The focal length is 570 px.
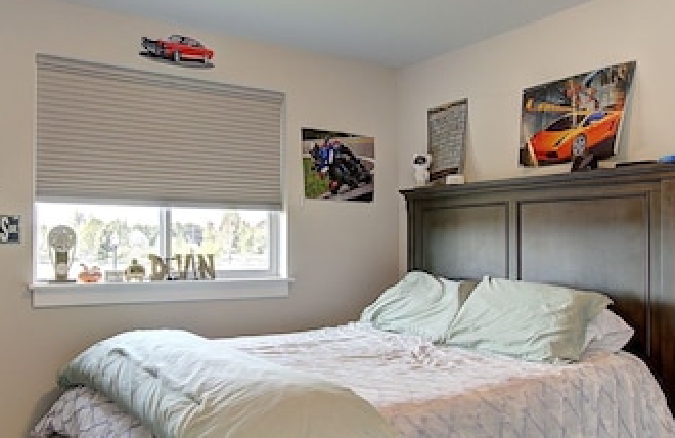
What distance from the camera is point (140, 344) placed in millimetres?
2250

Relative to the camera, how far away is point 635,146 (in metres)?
2.97

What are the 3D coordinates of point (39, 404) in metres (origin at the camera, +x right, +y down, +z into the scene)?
(-1.52, 0.94, 2.73)

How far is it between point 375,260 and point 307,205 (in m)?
0.69

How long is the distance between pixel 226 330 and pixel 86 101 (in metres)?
1.53

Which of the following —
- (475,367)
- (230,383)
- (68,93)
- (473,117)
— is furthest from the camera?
(473,117)

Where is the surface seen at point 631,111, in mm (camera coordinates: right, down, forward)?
(1434, -529, 2992)

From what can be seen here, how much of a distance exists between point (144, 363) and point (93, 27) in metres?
1.92

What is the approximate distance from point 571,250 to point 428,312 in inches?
31.5

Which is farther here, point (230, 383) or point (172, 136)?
point (172, 136)

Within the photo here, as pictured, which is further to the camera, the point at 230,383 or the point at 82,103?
the point at 82,103

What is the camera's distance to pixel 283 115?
3690mm

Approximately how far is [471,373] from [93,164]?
2167 millimetres

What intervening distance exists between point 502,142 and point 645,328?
51.8 inches

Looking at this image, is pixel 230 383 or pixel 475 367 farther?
pixel 475 367

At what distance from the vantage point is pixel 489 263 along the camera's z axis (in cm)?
345

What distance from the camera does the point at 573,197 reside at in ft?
10.1

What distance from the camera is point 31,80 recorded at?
278 centimetres

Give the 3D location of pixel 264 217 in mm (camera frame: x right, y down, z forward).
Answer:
(-497, -5, 3722)

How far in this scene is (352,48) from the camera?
3756 mm

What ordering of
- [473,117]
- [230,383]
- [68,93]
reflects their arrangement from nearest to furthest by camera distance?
[230,383] → [68,93] → [473,117]

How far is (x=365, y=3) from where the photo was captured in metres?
3.05

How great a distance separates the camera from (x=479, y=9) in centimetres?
320
